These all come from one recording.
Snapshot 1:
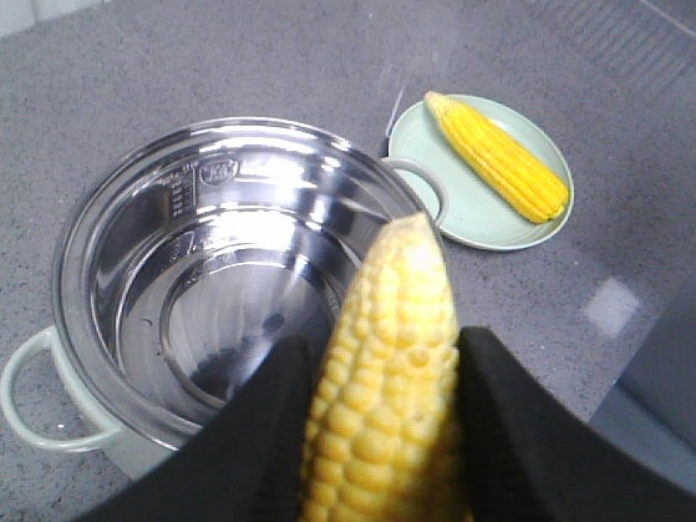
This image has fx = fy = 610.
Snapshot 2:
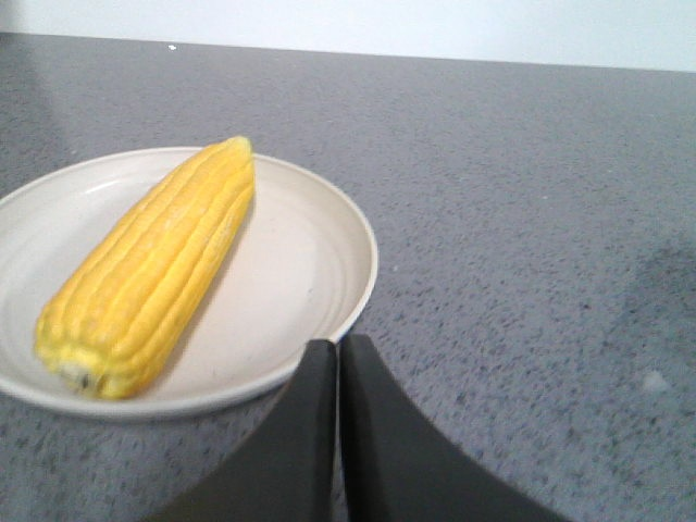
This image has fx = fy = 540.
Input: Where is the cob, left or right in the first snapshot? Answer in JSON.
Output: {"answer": "right"}
